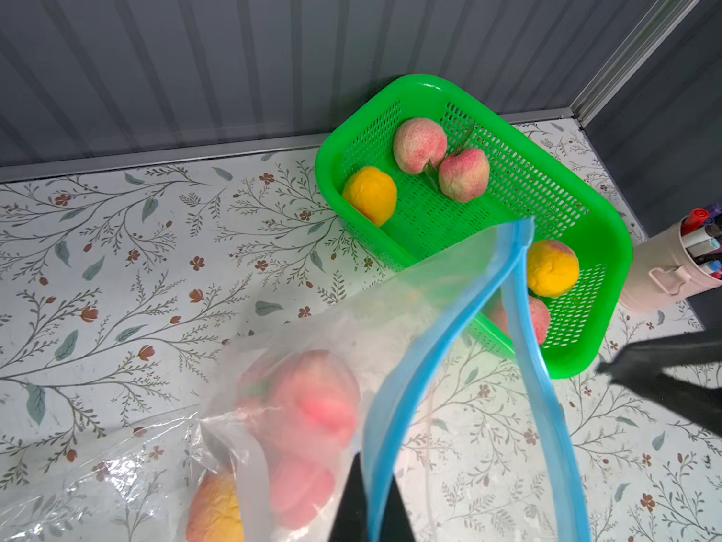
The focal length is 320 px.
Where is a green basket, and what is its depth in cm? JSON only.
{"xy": [535, 188], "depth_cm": 46.1}
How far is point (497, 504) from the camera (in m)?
0.363
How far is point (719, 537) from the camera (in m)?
0.399
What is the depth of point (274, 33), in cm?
36.3
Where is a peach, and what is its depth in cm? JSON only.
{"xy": [420, 140], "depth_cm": 43.5}
